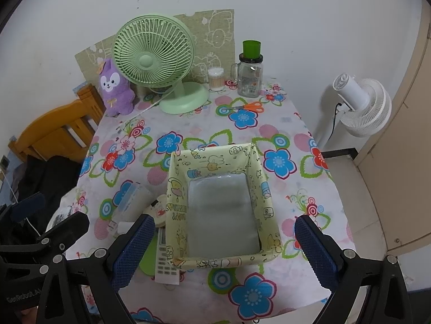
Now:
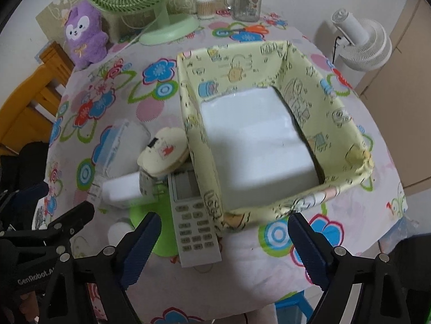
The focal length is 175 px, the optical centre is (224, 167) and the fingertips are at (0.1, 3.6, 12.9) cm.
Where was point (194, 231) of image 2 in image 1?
[166, 263]
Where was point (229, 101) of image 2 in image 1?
[210, 181]
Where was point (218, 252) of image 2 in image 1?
[177, 279]
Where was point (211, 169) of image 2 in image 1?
[174, 234]
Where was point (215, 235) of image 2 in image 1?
[177, 269]
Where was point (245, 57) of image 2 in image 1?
[218, 156]
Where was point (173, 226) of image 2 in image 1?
[155, 257]
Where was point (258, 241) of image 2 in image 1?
[207, 280]
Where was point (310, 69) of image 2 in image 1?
[258, 172]
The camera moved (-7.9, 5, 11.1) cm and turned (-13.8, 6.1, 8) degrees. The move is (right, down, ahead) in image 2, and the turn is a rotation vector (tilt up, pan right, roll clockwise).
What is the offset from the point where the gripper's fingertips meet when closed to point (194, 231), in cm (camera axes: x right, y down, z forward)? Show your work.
Same point in image 1: (166, 263)
Lens distortion: too large to triangulate
Depth by eye ≈ 17.6 cm
Right of the camera ≈ -3.2 cm
Down from the camera ≈ 6.9 cm
Offset = (right, down, depth) - fingertips = (-3.2, 6.9, 17.6) - (0.1, 3.6, 12.9) = (-3.3, 3.3, 4.7) cm
Between the fingers? no
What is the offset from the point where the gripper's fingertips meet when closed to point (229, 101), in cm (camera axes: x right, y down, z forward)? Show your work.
Same point in image 1: (210, 181)
Lens distortion: too large to triangulate
Depth by eye ≈ 25.1 cm
Right of the camera ≈ 0.8 cm
Down from the camera ≈ -9.9 cm
Offset = (right, down, depth) - fingertips = (0.8, -9.9, 25.1) - (0.1, 3.6, 12.9) = (0.7, -13.5, 12.2) cm
Between the fingers? no
